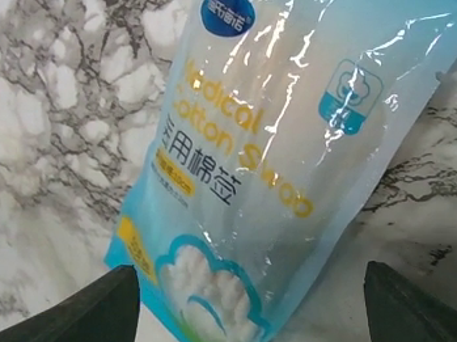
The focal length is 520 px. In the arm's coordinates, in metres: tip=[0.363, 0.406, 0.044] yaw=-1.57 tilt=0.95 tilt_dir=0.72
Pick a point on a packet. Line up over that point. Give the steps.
Packet: pixel (337, 0)
Going straight down, the gripper lands at: (287, 264)
Gap right in the image ≈ 0.016 m
Gap up in the image ≈ 0.075 m
Image right, in the arm's axes = (cos(yaw), sin(yaw)) = (cos(-1.57), sin(-1.57)) = (0.001, -1.000)
Image up, in the arm's axes = (-sin(yaw), cos(yaw)) = (1.000, 0.001)
Move = gap right × image right + gap up × image up = 0.016 × (0.001, -1.000) + 0.075 × (1.000, 0.001) = (0.075, -0.016) m
Target = tip + move = (0.363, 0.406) + (0.075, -0.016) = (0.438, 0.390) m
Length of the move = √(0.075² + (-0.016)²) = 0.077 m
Already lined up (within 0.02 m)? 0.077 ≥ 0.02, so no
